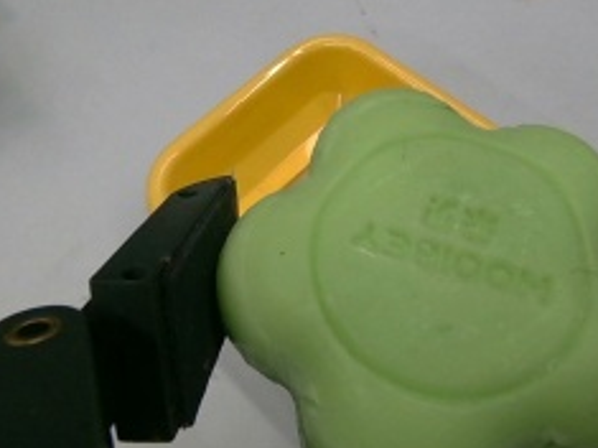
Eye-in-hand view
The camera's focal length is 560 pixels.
the green soap at (438, 301) camera depth: 62 millimeters.
the spot at (97, 352) camera depth: 69 millimeters.
depth reading for the spot at (225, 187): 93 millimeters.
more distant of the spot at (352, 44) / the spot at (479, 238): The spot at (352, 44).
direct distance the spot at (479, 238)–the green soap at (438, 301): 9 millimeters.
